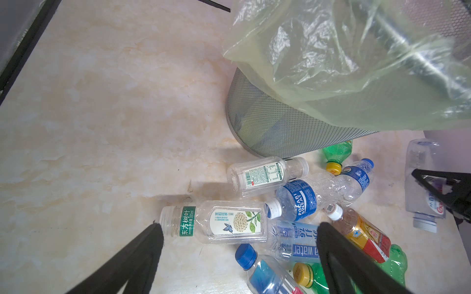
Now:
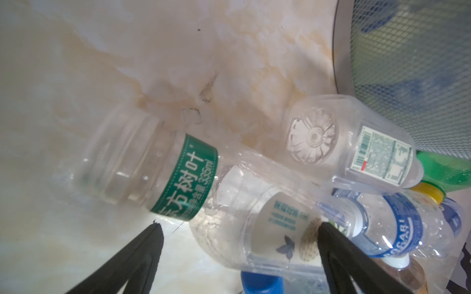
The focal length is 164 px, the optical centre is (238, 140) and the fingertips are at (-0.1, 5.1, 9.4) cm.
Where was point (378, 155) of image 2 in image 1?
[258, 176]
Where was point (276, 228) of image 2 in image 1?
[219, 222]
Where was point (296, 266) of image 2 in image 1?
[236, 235]
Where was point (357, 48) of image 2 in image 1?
[240, 135]
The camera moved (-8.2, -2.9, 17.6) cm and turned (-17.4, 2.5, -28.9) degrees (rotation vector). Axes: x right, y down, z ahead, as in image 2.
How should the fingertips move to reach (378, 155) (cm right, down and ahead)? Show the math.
In image 1: (258, 176)
Lens distortion: small
Corrected for the turn = (258, 176) rotated by (17.4, -2.5, 28.9) degrees = (243, 131)
Disparity in x = 243 - 378 = -135 px
Pixels from centre = 243 - 238 = 5 px
Depth = (focal length * move right - pixels from centre * move ahead) / disparity = (164 * (-8.2) - 5 * 17.6) / (-135) = (-1344.8 - 88) / (-135) = -1432.8 / (-135) = 10.6 cm
Right of the camera = (x - centre x) * depth / focal length = (378 - 238) * 10.6 / 164 = 9.0 cm
Down from the camera = (y - centre y) * depth / focal length = (155 - 140) * 10.6 / 164 = 1.0 cm
Offset = (right, down, depth) - fingertips = (9.0, 1.0, 10.6) - (-0.1, 5.1, 9.4) = (9.1, -4.1, 1.2) cm
If I closed now, would that point be between the fingertips? no
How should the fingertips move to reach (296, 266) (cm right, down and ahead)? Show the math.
In image 1: (236, 235)
Lens distortion: small
Corrected for the turn = (236, 235) rotated by (17.4, -2.5, 28.9) degrees = (200, 166)
Disparity in y = 166 - 266 = -100 px
Pixels from centre = 166 - 140 = 26 px
Depth = (focal length * move down - pixels from centre * move ahead) / disparity = (164 * (-2.9) - 26 * 17.6) / (-100) = (-475.6 - 457.6) / (-100) = -933.2 / (-100) = 9.3 cm
Right of the camera ~ 3.3 cm
Down from the camera ~ 6.7 cm
Offset = (right, down, depth) - fingertips = (3.3, 6.7, 9.3) - (-0.1, 5.1, 9.4) = (3.4, 1.6, -0.1) cm
If I closed now, would that point be between the fingertips? maybe
